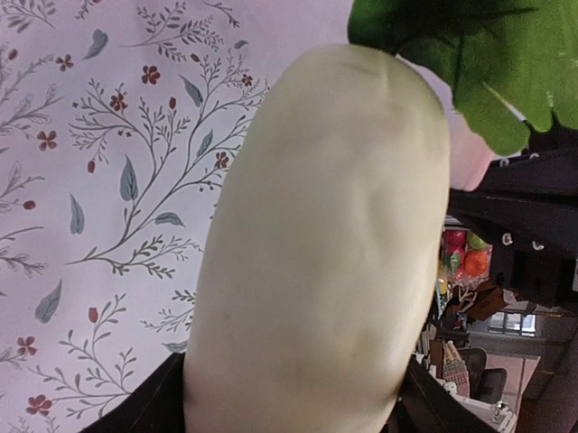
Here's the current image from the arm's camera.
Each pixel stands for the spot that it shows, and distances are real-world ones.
Could you work out the distance between point (84, 329) and point (514, 329)?
Answer:
About 527.5 centimeters
Taking depth into account, what's the distance between point (163, 406) and point (552, 272)?
Answer:
About 17.1 centimeters
Point (489, 392) — depth?
Answer:
About 127.9 centimeters
What's the camera depth reading for point (163, 406)?
Answer:
About 7.0 centimeters
How far are point (184, 282) and point (489, 392) from each other?
Answer:
About 188.4 centimeters
How far does point (84, 329) lie from the point of view of this shot?
Answer:
About 16.8 centimeters
